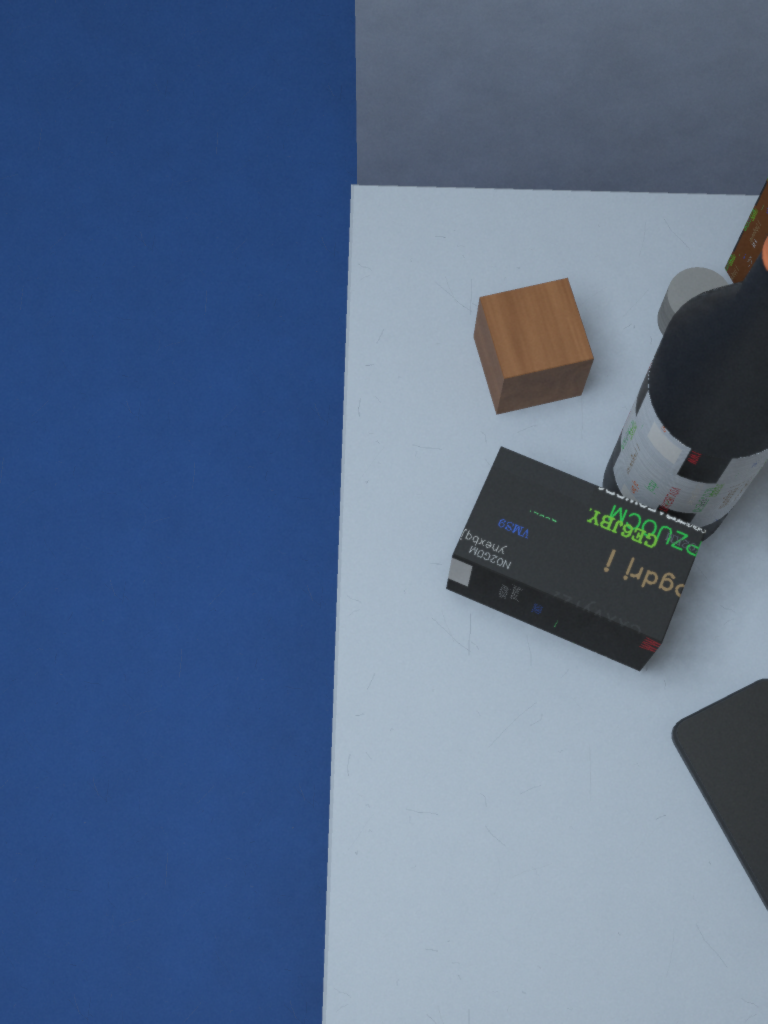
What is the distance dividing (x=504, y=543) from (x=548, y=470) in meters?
0.049

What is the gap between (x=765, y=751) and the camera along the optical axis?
815 millimetres

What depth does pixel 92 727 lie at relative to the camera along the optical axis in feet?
5.259

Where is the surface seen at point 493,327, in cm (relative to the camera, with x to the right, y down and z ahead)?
(6.4, -10.7, 84.8)

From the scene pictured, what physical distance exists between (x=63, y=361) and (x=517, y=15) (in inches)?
27.92

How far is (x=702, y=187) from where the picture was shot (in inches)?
62.64

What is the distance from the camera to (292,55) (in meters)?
1.890

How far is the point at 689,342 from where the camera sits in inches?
26.70

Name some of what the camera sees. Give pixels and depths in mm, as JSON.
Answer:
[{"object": "cube", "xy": [532, 345], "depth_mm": 845}]

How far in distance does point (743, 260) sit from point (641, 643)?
0.260 meters

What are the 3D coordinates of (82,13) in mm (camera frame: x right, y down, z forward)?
(-393, -650, 1908)

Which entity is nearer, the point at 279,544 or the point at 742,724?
the point at 742,724

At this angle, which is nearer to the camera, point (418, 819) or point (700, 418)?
point (700, 418)

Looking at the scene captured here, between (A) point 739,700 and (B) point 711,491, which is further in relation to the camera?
(A) point 739,700

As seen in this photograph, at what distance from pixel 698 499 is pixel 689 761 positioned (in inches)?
5.90

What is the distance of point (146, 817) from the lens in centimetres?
157.2

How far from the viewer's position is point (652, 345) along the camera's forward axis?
905mm

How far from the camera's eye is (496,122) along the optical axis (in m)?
1.485
